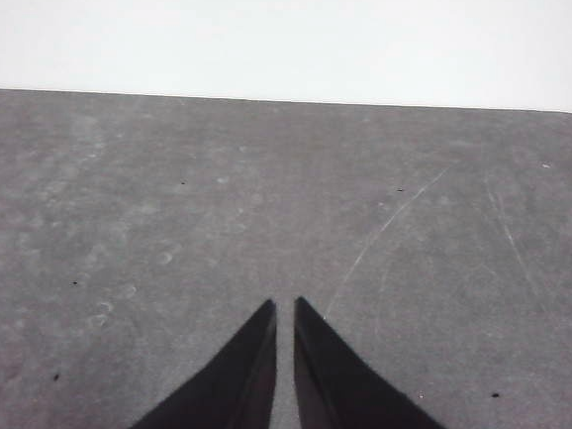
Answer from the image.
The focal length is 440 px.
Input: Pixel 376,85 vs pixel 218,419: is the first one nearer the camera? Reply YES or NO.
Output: NO
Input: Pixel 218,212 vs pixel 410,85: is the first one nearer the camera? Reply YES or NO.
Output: YES
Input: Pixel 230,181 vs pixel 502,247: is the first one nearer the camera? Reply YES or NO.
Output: NO
